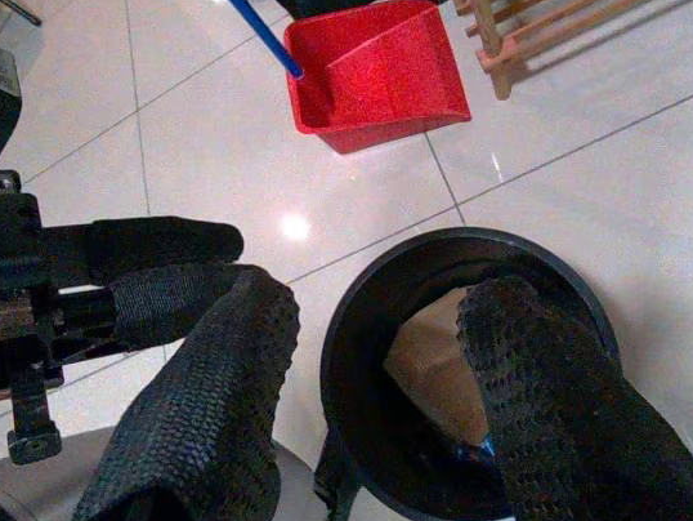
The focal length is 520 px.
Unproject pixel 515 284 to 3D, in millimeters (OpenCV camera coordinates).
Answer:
(32, 5, 100)

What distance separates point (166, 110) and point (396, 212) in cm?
55.2

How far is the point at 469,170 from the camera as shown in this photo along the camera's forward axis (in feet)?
2.432

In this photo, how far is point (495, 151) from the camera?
73.1 cm

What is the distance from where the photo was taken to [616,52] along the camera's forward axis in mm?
690

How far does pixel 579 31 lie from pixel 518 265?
0.416 m

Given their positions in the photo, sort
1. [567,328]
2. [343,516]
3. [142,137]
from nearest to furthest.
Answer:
[567,328]
[343,516]
[142,137]

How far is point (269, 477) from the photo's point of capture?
7.0 centimetres

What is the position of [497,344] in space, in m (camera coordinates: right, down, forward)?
(0.025, 0.014, 0.087)

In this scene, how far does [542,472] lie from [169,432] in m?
0.050

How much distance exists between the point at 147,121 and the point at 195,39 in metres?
0.195

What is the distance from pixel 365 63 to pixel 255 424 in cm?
87.8

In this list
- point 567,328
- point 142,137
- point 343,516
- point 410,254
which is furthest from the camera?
point 142,137

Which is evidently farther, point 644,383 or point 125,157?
point 125,157

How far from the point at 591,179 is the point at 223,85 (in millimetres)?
672

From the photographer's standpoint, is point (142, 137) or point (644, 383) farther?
point (142, 137)

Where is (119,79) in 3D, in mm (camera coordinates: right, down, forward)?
(-500, -398, 1143)

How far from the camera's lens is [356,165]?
82.5 centimetres

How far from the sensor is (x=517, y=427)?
7.9cm

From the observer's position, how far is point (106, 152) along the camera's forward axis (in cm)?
109.1

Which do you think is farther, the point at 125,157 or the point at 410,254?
the point at 125,157

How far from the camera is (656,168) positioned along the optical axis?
63.7cm

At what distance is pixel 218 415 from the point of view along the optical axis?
0.063 meters
